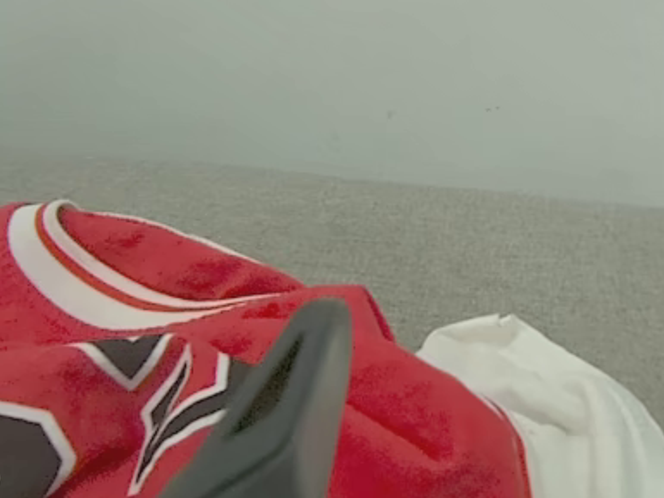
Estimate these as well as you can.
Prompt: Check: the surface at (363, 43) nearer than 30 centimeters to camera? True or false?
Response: False

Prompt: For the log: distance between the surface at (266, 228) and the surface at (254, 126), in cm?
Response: 25.3 centimeters

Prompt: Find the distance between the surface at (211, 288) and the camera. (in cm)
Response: 26.8 centimeters

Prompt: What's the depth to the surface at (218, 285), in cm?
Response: 26.8 centimeters

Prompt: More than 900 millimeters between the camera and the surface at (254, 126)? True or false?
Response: False

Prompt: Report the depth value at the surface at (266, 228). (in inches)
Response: 14.3 inches

